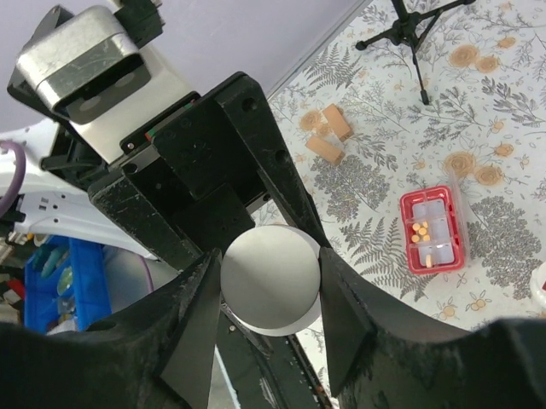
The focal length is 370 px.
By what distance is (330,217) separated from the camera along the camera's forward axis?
1.938 ft

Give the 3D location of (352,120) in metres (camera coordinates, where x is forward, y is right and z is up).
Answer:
(0.634, 0.136, 0.144)

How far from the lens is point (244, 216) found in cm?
23.8

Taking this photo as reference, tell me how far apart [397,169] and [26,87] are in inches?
18.72

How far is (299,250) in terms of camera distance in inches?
5.46

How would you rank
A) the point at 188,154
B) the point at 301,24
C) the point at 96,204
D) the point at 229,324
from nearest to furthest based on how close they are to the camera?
the point at 96,204
the point at 188,154
the point at 229,324
the point at 301,24

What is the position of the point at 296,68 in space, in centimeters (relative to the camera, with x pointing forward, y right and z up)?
(77.7, 4.9, 28.6)

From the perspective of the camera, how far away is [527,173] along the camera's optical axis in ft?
1.493

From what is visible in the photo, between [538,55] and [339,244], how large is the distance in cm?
37.5

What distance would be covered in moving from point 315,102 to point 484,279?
421mm

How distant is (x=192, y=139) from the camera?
0.631 feet

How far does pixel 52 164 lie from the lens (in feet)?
0.988

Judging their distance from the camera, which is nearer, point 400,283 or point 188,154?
point 188,154

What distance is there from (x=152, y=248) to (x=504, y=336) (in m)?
0.177

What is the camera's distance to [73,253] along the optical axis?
845 mm

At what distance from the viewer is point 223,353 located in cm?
60.6

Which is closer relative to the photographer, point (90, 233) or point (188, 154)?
point (188, 154)
